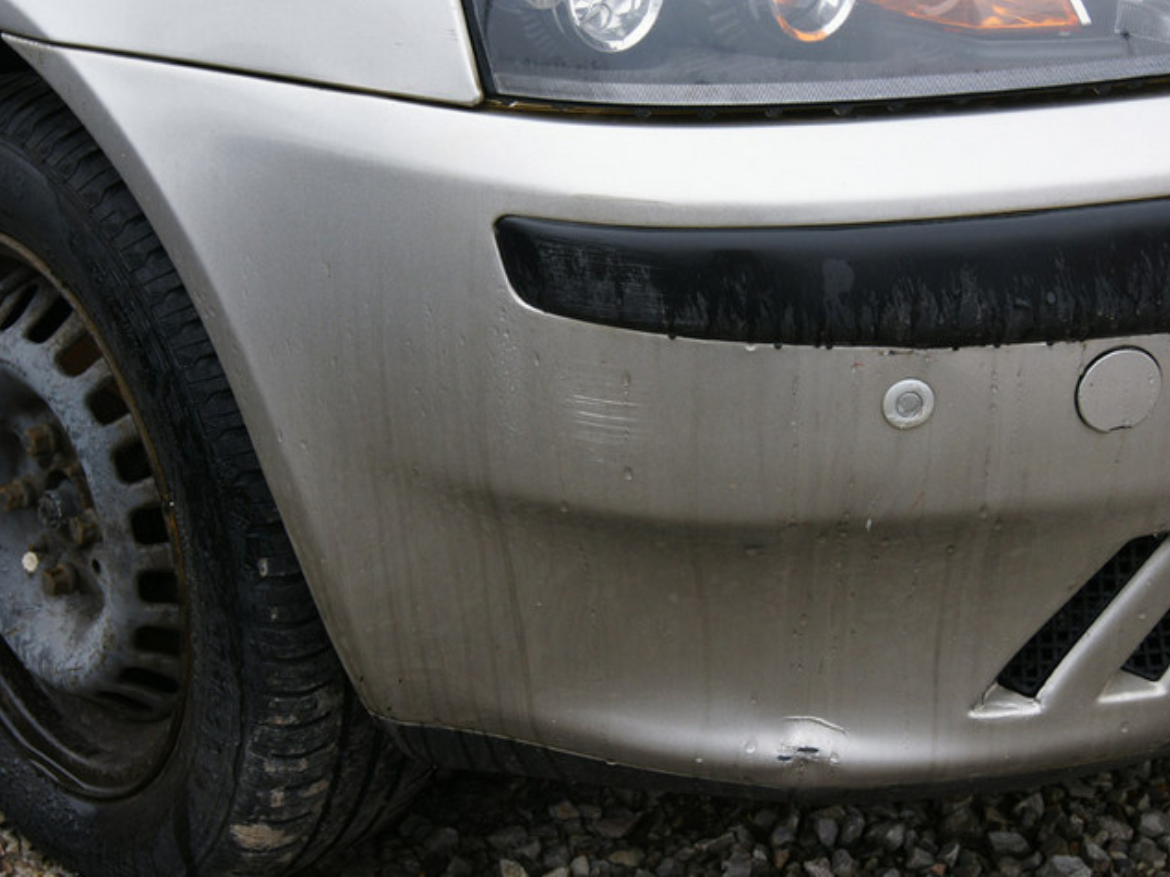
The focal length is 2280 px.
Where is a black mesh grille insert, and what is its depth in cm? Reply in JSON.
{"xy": [1074, 619], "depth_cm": 128.1}
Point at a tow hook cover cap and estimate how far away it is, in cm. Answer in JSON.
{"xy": [1119, 390], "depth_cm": 118.8}
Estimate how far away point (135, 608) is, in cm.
152.5
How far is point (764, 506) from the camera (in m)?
1.214
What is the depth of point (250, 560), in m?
1.367
